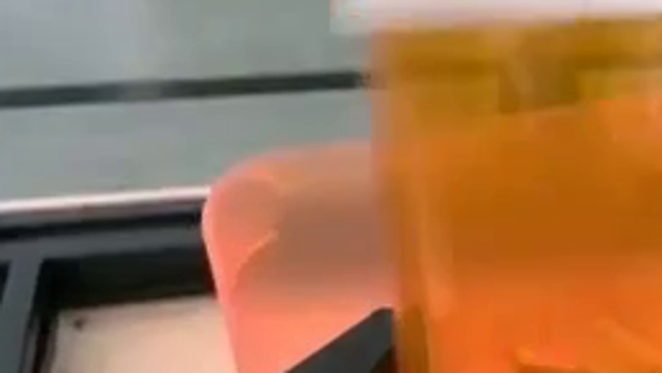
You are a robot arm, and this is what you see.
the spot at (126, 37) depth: 2.154 meters
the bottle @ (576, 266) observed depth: 0.076 meters
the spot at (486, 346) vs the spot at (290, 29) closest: The spot at (486, 346)
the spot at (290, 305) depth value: 0.200 meters
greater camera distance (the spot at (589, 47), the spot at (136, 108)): The spot at (136, 108)
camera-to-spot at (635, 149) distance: 0.071 meters
